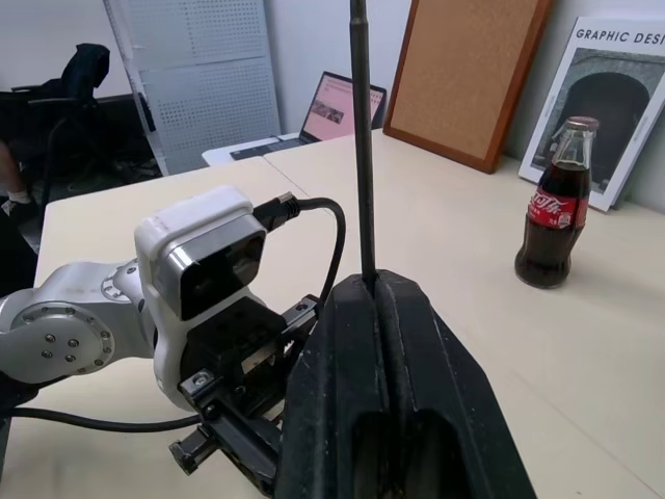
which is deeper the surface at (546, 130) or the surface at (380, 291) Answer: The surface at (546, 130).
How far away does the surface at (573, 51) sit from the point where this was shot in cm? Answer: 58.0 cm.
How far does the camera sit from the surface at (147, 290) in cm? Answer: 17.7 cm.
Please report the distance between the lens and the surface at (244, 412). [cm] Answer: 17.5 cm.
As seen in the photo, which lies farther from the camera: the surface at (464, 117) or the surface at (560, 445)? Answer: The surface at (464, 117).
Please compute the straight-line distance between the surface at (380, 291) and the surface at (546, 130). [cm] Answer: 65.5 cm.
